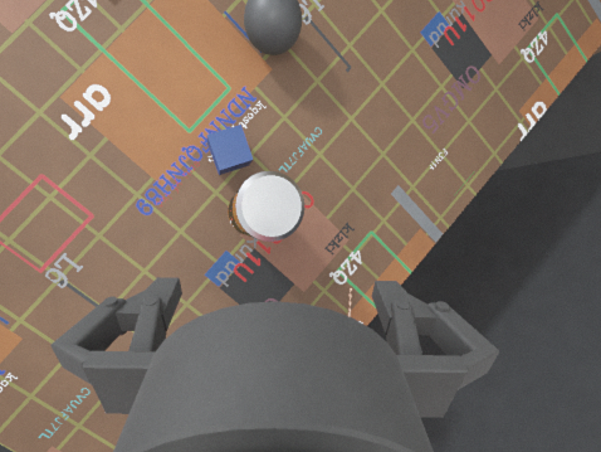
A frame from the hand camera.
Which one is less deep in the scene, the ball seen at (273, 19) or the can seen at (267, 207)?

The nearer one is the can.

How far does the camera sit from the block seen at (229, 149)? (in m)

0.323m.

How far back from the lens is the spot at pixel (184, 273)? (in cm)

Somewhere near 34.4cm.

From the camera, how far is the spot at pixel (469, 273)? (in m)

About 0.787m from the camera.

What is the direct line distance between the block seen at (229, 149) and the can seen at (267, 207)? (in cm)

Estimated: 11.8cm.

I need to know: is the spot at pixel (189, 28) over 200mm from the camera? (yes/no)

yes

